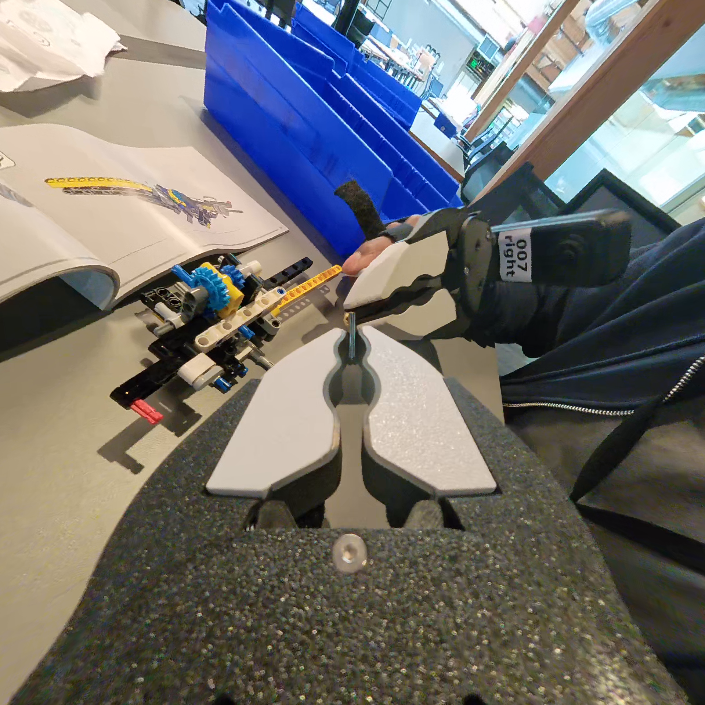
The point at [635, 285] and the black axle at [351, 335]: distance? Roughly is fine. -> About 13 inches.
I want to know how far the point at [299, 478] is from the point at [212, 130]. Roughly is fine. -> 17 inches or so.
Could you figure out which of the point at [212, 130] and the black axle at [351, 335] is farther away? -> The point at [212, 130], I'd say.
Given the point at [299, 124] and the point at [549, 144], return the one closer to the camera. -> The point at [299, 124], it seems.
